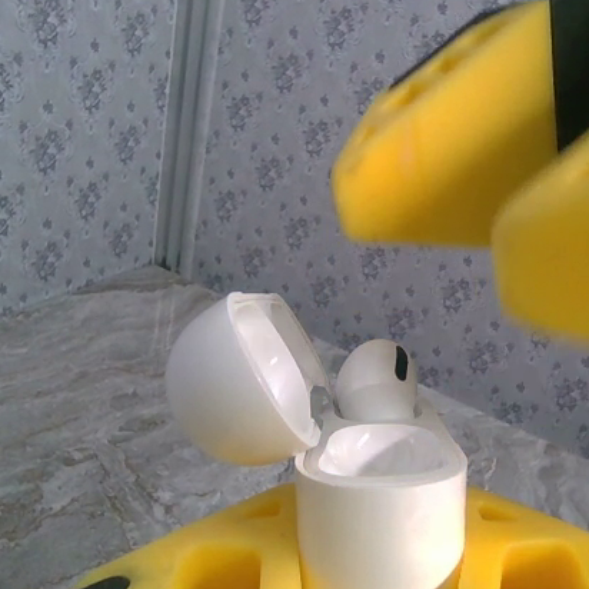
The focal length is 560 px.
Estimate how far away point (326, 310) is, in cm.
77.6
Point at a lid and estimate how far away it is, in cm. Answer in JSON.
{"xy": [243, 368], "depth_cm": 7.0}
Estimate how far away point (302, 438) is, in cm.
6.9
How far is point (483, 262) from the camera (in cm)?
66.7
